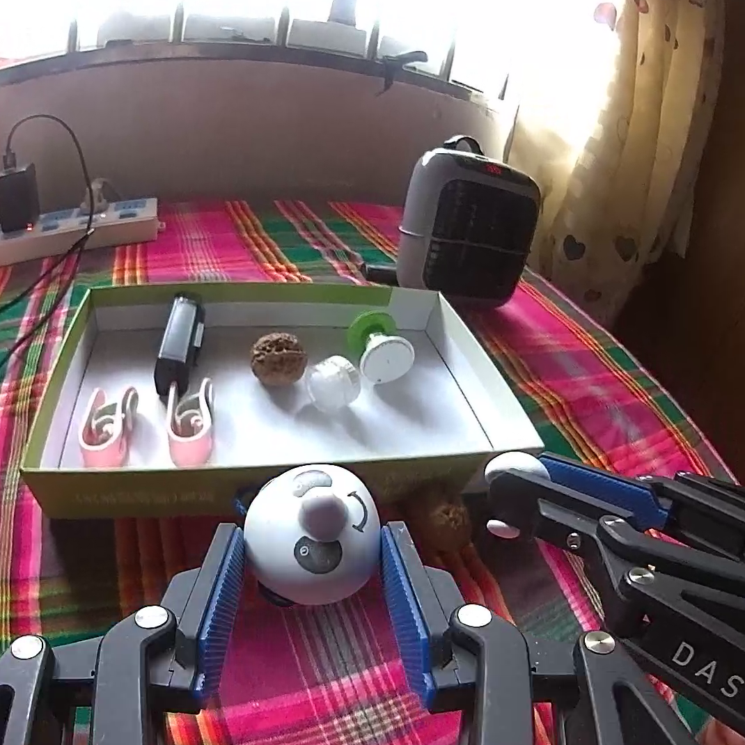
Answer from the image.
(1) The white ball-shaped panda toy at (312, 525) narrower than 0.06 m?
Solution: yes
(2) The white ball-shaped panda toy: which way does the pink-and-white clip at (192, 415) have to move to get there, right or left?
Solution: right
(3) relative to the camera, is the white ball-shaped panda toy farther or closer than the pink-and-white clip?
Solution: closer
